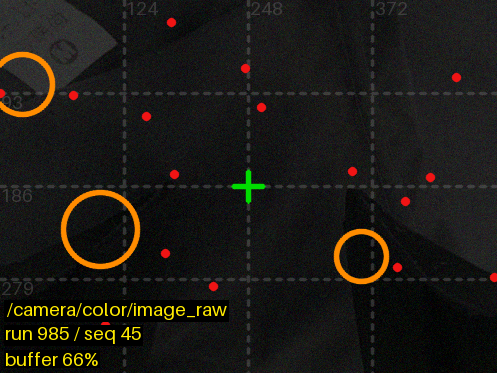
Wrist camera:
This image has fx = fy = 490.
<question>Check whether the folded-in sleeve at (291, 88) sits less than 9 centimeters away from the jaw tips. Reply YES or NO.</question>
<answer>YES</answer>
